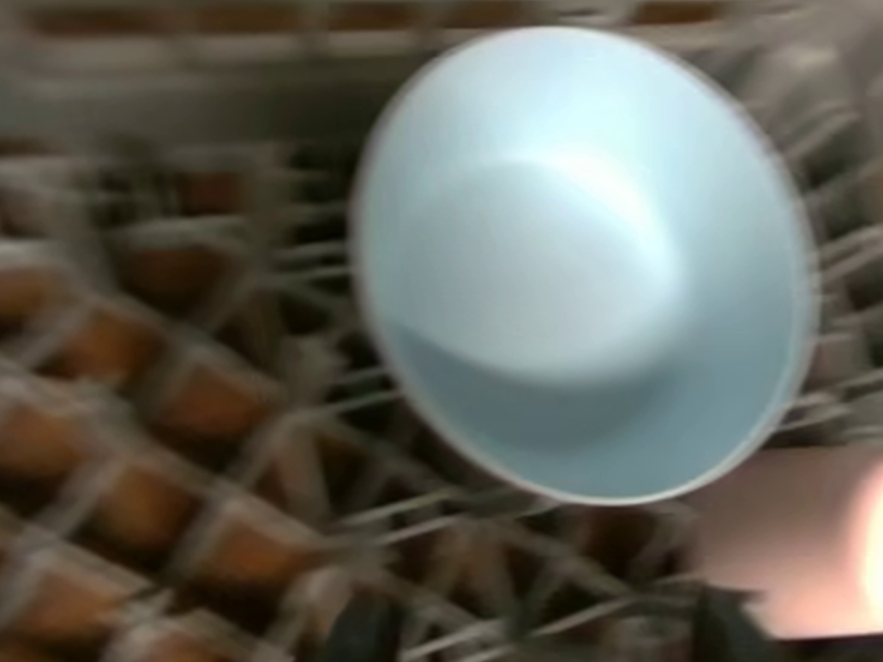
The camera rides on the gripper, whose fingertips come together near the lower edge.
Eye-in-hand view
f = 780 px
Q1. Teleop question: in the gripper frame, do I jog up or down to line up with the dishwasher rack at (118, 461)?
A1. Down

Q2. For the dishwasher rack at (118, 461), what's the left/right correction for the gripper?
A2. Left by 14.0 centimeters

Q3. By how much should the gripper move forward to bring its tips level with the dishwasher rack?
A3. 14.1 centimeters

